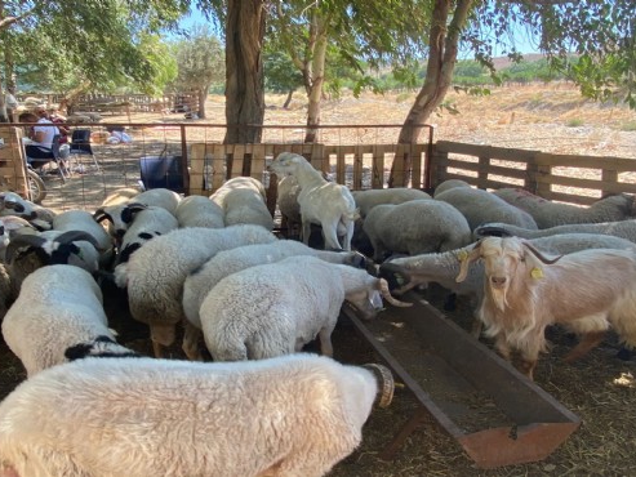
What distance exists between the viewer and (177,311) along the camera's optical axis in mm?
4292

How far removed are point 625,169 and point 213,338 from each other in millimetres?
6030

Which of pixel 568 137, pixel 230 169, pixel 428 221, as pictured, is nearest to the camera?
pixel 428 221

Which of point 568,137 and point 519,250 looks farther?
point 568,137

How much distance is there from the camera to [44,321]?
3.27 meters

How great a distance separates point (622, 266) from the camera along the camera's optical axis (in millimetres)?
4348

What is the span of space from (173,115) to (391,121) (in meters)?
19.7

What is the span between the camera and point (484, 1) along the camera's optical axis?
951 centimetres

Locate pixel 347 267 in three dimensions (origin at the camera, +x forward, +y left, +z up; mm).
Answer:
(4611, -260, -256)

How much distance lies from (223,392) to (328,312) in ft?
5.93

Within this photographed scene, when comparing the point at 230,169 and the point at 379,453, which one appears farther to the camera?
the point at 230,169

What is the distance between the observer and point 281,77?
22.4 meters

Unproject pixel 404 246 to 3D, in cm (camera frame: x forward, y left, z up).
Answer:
(625, -103, -10)

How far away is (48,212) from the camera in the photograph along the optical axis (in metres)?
6.77

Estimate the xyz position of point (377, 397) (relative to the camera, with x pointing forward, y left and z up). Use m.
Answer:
(3.11, -0.35, -0.95)

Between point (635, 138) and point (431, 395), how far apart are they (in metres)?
23.2

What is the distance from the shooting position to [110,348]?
304 centimetres

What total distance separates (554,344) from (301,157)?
156 inches

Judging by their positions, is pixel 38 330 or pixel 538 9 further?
pixel 538 9

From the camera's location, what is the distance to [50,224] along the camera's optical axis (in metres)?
6.14

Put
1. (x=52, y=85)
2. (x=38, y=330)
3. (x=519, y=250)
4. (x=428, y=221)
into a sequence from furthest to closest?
1. (x=52, y=85)
2. (x=428, y=221)
3. (x=519, y=250)
4. (x=38, y=330)

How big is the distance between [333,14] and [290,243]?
6.13m

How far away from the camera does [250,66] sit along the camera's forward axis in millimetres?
9320
